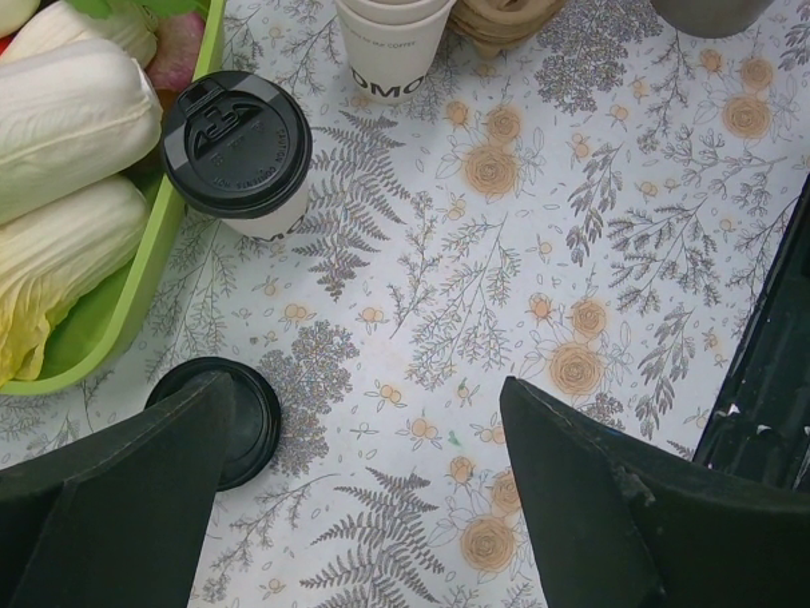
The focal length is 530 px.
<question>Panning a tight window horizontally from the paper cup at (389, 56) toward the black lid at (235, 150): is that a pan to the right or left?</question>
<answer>Left</answer>
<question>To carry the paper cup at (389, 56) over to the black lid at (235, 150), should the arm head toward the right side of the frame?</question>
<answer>No</answer>
